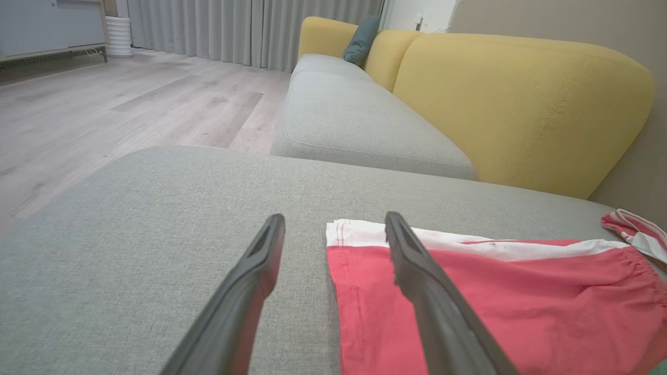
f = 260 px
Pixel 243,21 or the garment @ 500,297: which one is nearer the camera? Looks like the garment @ 500,297.
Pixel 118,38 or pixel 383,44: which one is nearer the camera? Looks like pixel 383,44.
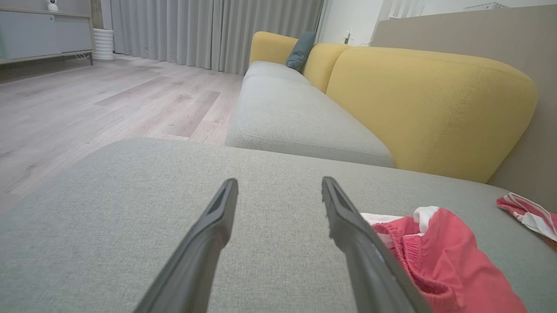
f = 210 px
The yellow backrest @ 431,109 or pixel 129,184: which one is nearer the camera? Looks like pixel 129,184.
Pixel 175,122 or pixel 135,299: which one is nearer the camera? Looks like pixel 135,299.
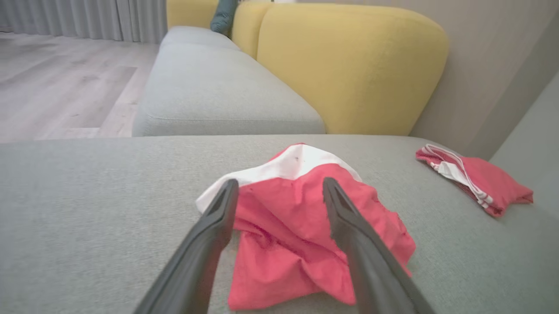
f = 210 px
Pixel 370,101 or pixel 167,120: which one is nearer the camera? Looks like pixel 167,120.
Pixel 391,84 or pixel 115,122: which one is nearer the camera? Looks like pixel 391,84.
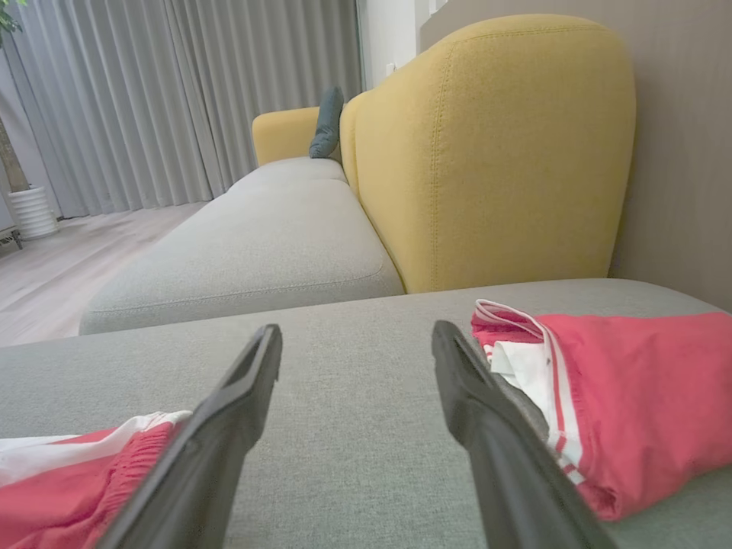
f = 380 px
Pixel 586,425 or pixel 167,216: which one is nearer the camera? Looks like pixel 586,425.
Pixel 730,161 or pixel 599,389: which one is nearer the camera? Looks like pixel 599,389.
